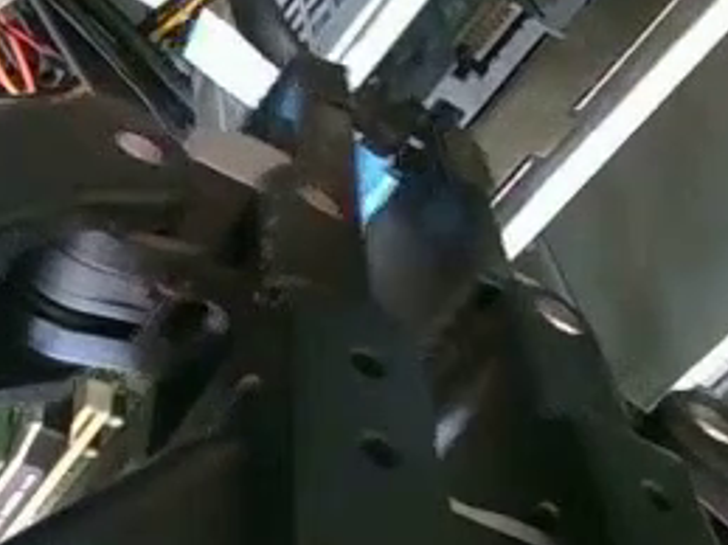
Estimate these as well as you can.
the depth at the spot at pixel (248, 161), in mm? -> 123 mm.
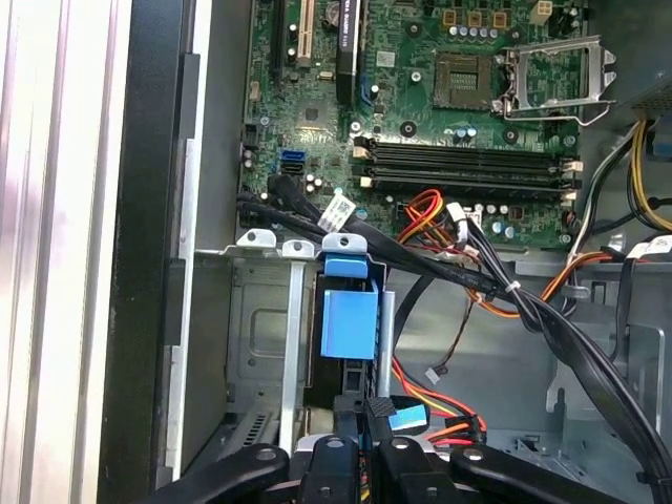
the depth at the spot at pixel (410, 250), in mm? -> 232 mm.
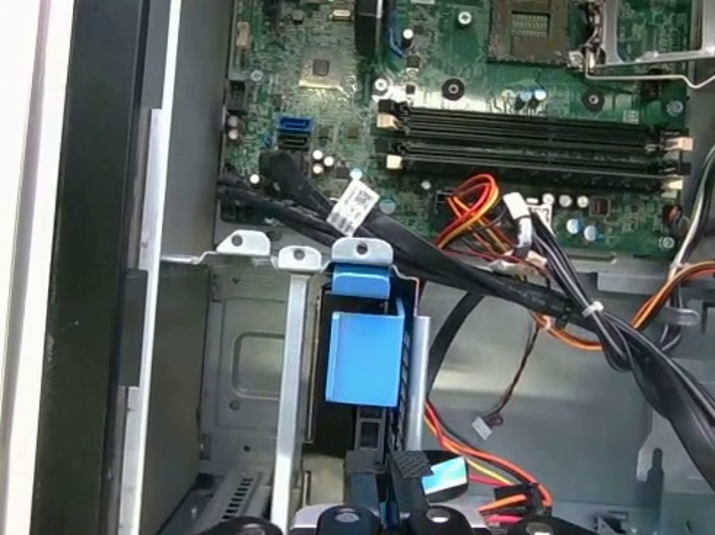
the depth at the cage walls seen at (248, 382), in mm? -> 323 mm.
